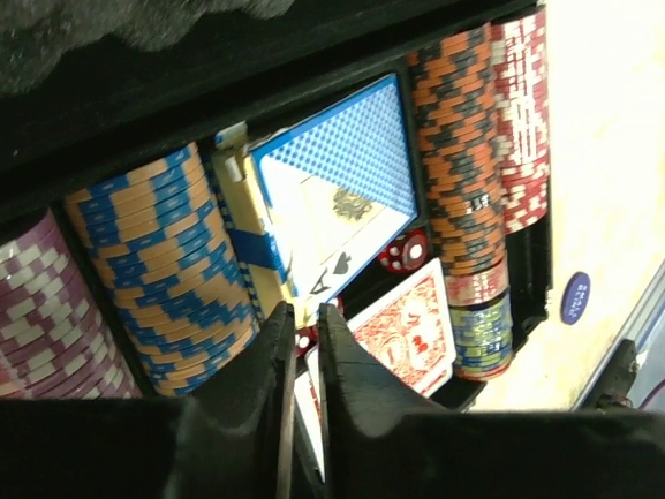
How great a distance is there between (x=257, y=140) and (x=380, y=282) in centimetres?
10.1

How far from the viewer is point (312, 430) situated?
213 mm

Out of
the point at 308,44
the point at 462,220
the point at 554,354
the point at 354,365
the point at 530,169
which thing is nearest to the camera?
the point at 354,365

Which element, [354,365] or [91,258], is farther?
[91,258]

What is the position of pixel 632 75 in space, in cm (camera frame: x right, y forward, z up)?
(25.0, 42.5, 14.5)

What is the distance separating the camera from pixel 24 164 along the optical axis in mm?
111

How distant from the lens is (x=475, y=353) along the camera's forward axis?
0.270 m

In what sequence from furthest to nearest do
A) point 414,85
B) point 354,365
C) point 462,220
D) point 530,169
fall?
point 530,169 > point 462,220 > point 414,85 > point 354,365

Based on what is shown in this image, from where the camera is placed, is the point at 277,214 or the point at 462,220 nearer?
the point at 277,214

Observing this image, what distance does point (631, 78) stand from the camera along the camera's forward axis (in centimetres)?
42.7

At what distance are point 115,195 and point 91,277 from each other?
3.2 cm

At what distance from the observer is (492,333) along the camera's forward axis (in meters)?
0.265

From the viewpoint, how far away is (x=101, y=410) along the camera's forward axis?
0.034 meters

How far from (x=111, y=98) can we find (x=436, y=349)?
19.9cm

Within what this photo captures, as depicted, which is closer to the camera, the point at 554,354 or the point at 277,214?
the point at 277,214

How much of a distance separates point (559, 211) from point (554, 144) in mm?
55

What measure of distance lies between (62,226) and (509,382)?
0.363 metres

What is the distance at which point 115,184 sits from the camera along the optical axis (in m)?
0.119

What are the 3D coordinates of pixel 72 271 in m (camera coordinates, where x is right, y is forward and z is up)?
(-0.066, 0.122, -0.006)

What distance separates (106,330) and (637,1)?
46.0cm

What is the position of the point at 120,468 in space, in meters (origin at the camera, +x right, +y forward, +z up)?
(-0.016, 0.035, -0.016)

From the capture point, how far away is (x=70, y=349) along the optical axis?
119 mm

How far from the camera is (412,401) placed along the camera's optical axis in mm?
79
